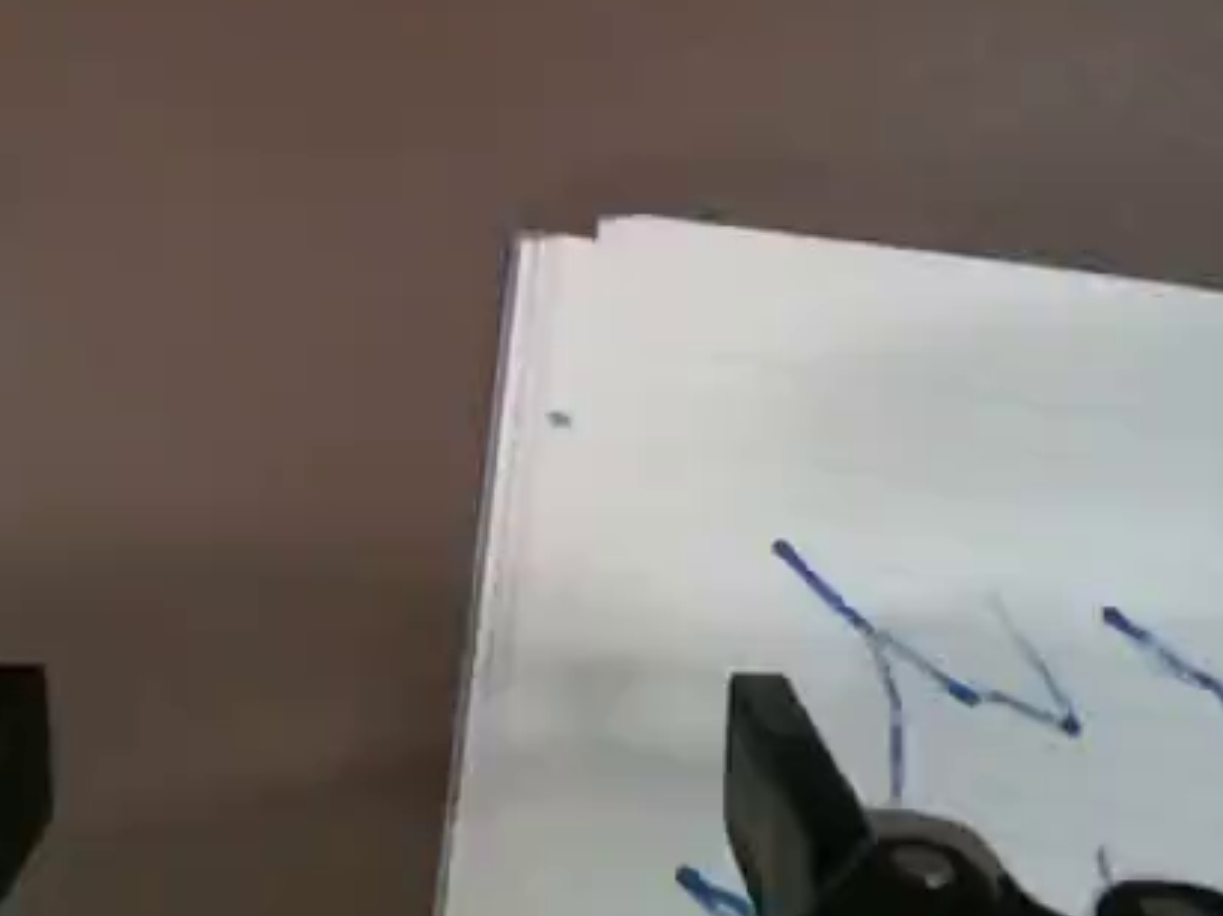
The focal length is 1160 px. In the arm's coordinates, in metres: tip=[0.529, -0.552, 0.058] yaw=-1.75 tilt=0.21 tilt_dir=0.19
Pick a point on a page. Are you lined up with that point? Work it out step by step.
Page: at (986, 477)
Where the gripper would land: (443, 601)
Offset right in the image ≈ 0.096 m
Offset up in the image ≈ 0.025 m
Image right, in the arm's axes = (cos(yaw), sin(yaw)) = (cos(-1.75), sin(-1.75)) = (-0.178, -0.984)
Image up, in the arm's axes = (-sin(yaw), cos(yaw)) = (0.984, -0.178)
Move = offset right × image right + offset up × image up = 0.096 × (-0.178, -0.984) + 0.025 × (0.984, -0.178) = (0.008, -0.099) m
Target = tip + move = (0.529, -0.552) + (0.008, -0.099) = (0.537, -0.651) m
Length of the move = √(0.008² + (-0.099)²) = 0.099 m
Lined up (within 0.02 m)? 0.099 ≥ 0.02, so no
